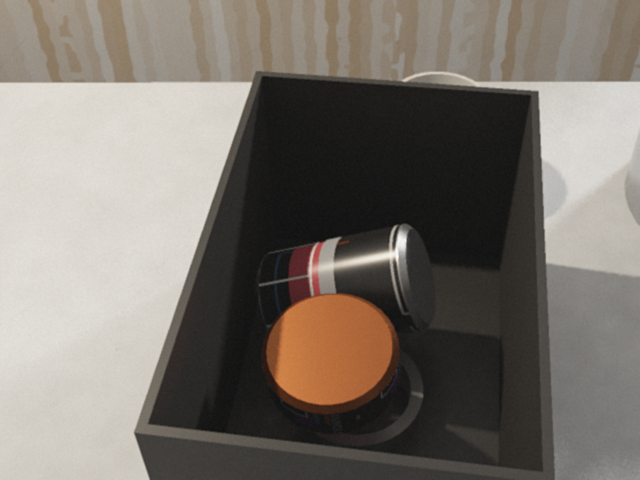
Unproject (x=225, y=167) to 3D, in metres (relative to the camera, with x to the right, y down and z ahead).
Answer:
(-0.060, -0.046, 0.552)

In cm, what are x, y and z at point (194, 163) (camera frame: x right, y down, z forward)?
(-11.8, -7.2, 81.4)

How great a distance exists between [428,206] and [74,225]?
0.31m

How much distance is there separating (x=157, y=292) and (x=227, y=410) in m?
0.14

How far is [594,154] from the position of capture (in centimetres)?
81.1

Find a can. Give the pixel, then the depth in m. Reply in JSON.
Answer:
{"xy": [331, 363], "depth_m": 0.521}

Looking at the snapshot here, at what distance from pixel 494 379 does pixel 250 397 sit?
179 mm

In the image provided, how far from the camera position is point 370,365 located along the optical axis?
51.8 centimetres

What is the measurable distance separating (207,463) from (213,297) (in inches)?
5.08

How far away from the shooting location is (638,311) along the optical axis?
681mm

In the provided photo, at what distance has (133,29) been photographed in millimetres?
1201

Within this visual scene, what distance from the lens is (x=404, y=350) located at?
0.66 m

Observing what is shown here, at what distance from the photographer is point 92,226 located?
759 mm

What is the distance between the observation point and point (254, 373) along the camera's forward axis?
64.4cm

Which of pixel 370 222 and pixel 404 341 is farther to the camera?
pixel 370 222

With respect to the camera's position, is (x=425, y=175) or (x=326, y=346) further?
(x=425, y=175)

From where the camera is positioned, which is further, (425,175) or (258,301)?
(425,175)

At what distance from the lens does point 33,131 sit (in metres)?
0.85
